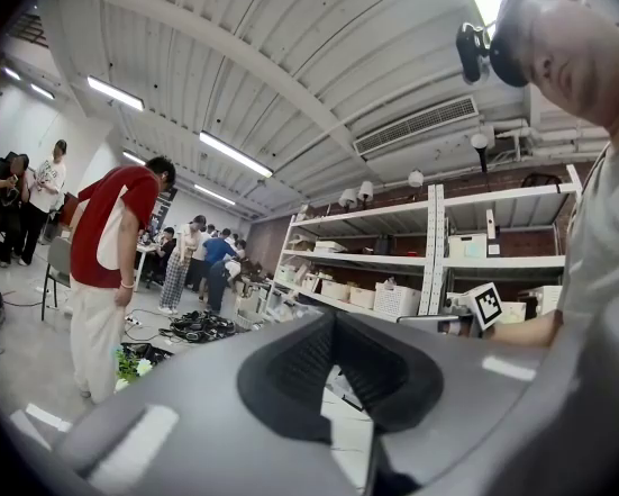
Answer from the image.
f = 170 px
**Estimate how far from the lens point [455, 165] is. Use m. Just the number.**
1.29

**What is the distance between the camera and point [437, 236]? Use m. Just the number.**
0.94

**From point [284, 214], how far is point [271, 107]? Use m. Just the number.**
2.89

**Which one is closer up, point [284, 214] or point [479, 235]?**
point [479, 235]

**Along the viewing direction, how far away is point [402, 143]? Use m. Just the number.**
1.40

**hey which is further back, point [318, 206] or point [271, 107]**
point [318, 206]

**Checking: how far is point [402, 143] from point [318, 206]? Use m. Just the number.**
2.43

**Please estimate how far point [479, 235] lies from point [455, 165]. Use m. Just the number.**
1.11

